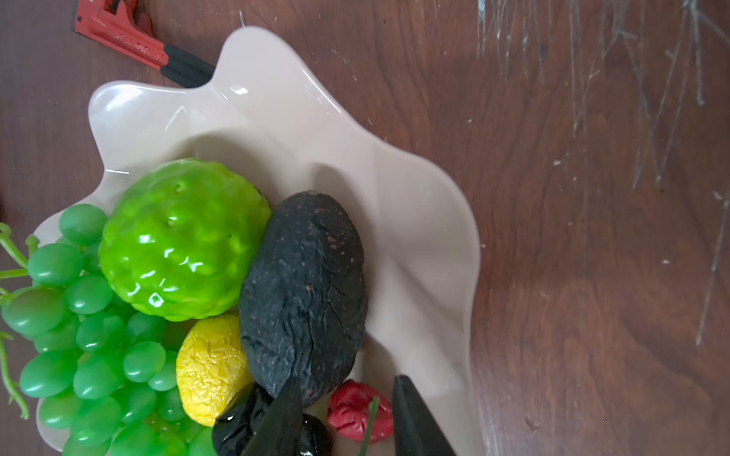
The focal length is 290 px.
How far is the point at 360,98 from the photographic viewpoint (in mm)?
169

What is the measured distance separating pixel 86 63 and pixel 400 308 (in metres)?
0.345

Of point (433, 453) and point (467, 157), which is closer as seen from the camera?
point (433, 453)

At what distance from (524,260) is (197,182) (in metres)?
0.155

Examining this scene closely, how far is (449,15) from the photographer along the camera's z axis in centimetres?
15.3

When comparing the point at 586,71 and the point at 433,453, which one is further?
the point at 586,71

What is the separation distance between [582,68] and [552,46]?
0.052 feet

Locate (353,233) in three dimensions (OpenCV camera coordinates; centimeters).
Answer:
(-0.5, 0.2, 12.8)

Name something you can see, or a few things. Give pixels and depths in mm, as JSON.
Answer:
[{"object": "red cherry", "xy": [357, 412], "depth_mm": 124}, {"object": "fruit bowl", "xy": [420, 224], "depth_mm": 100}]

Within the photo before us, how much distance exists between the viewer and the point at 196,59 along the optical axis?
188 mm

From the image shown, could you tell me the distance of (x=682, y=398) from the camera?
12.8cm

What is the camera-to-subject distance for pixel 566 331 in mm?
139

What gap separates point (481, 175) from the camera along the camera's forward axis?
14.9 cm

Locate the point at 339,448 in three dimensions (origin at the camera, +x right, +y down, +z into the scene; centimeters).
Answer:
(-1.3, 10.4, 14.7)

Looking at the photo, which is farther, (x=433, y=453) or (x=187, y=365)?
(x=187, y=365)

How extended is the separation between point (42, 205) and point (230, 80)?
310 mm

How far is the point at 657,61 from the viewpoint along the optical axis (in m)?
0.128

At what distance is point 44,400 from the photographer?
0.129 meters
